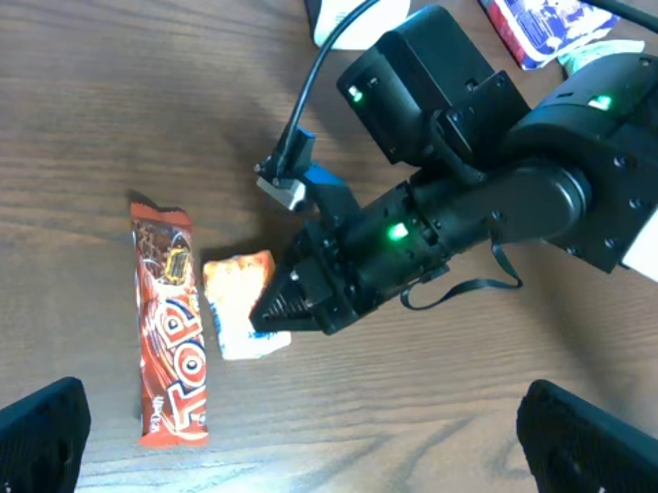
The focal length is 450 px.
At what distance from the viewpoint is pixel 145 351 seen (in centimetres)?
31.3

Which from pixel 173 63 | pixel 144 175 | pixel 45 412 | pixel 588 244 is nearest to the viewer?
pixel 45 412

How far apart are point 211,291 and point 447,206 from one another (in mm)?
185

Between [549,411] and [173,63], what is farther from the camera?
[173,63]

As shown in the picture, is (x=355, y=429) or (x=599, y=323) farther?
(x=599, y=323)

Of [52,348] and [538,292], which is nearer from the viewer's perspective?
[52,348]

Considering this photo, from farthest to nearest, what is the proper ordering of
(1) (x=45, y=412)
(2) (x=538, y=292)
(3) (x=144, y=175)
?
(2) (x=538, y=292), (3) (x=144, y=175), (1) (x=45, y=412)

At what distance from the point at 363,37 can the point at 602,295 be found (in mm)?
362

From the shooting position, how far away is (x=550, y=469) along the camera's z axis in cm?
8.7

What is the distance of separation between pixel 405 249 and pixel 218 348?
0.17 m

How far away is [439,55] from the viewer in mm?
224

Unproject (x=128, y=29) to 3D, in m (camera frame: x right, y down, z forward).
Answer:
(-0.180, -0.194, 0.385)

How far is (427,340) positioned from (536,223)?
0.23 m

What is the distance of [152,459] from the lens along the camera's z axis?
12.20 inches

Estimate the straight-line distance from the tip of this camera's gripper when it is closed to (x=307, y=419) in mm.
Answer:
278

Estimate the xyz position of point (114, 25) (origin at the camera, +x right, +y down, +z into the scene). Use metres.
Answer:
(-0.191, -0.197, 0.382)

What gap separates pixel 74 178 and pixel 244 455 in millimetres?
252

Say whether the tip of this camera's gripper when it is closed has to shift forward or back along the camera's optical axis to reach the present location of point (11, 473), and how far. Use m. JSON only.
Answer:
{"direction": "back", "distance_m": 0.023}

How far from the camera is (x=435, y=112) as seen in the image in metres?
0.23

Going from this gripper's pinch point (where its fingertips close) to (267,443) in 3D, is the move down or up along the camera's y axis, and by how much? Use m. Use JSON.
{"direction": "down", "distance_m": 0.117}

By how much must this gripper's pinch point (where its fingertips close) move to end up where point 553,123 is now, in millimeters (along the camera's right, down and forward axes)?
(91, -80, 77)

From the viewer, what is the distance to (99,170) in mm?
347

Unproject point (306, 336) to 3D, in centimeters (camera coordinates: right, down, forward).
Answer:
(-1.9, 7.4, 36.9)

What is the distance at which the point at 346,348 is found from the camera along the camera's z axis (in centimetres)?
37.7

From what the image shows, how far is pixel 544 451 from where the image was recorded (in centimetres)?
8.9

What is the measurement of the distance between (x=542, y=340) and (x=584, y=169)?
1.036 feet

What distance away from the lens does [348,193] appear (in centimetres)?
30.9
